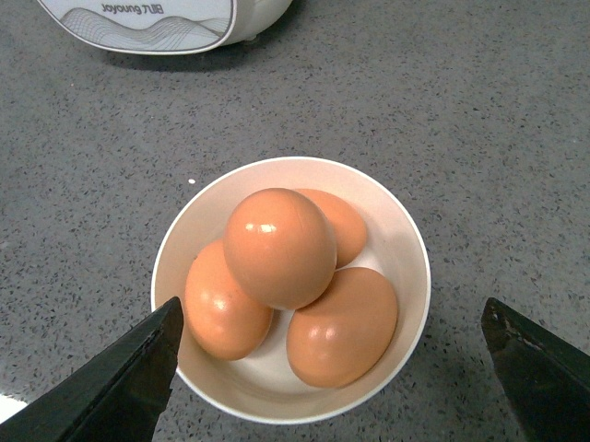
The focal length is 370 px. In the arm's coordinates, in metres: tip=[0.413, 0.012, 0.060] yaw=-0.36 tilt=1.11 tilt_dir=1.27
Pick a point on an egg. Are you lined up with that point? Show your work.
Egg: at (338, 335)
Spot straight below the gripper: (328, 354)
Gap right in the image ≈ 0.004 m
Gap up in the image ≈ 0.007 m
Image right, in the arm's axes = (cos(yaw), sin(yaw)) = (cos(-0.36), sin(-0.36)) = (0.936, -0.352)
Image up, in the arm's axes = (-sin(yaw), cos(yaw)) = (0.352, 0.936)
Move = gap right × image right + gap up × image up = 0.004 × (0.936, -0.352) + 0.007 × (0.352, 0.936) = (0.006, 0.005) m
Goal = tip + move = (0.413, 0.012) + (0.006, 0.005) = (0.419, 0.017) m
Length of the move = √(0.006² + 0.005²) = 0.008 m
Lined up (within 0.02 m)? 0.008 < 0.02, so yes
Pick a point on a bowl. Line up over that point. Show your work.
Bowl: at (256, 389)
Spot straight below the gripper: (328, 354)
Gap right in the image ≈ -0.033 m
Gap up in the image ≈ -0.008 m
Image right, in the arm's axes = (cos(yaw), sin(yaw)) = (cos(-0.36), sin(-0.36)) = (0.936, -0.352)
Image up, in the arm's axes = (-sin(yaw), cos(yaw)) = (0.352, 0.936)
Move = gap right × image right + gap up × image up = -0.033 × (0.936, -0.352) + (-0.008) × (0.352, 0.936) = (-0.034, 0.004) m
Goal = tip + move = (0.413, 0.012) + (-0.034, 0.004) = (0.379, 0.016) m
Length of the move = √((-0.034)² + 0.004²) = 0.034 m
Lined up before moving (within 0.02 m)? 0.034 ≥ 0.02, so no
